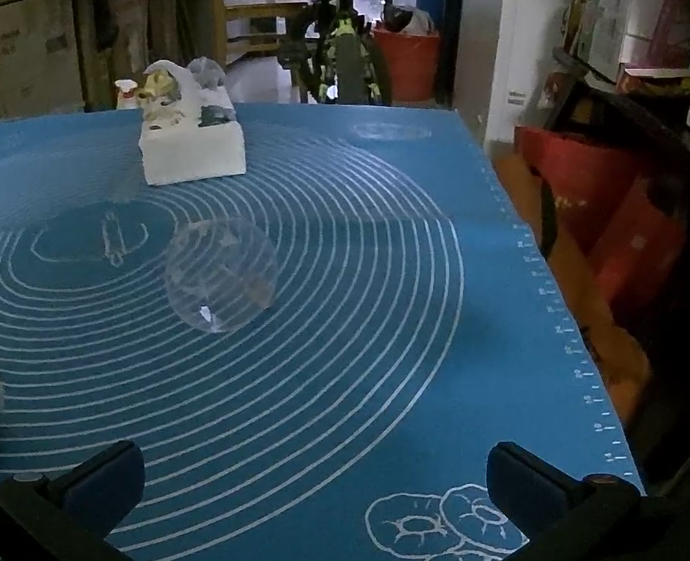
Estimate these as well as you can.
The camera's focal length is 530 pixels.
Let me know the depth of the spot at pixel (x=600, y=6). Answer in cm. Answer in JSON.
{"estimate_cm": 90.9}

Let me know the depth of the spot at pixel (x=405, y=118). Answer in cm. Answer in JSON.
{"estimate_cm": 59.8}

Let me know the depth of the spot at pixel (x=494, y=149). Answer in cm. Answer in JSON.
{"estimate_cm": 153.1}

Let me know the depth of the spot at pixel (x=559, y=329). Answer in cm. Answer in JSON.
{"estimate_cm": 30.3}

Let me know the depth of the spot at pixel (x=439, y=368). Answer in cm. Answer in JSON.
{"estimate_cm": 27.3}

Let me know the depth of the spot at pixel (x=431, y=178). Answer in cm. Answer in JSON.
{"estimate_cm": 46.4}

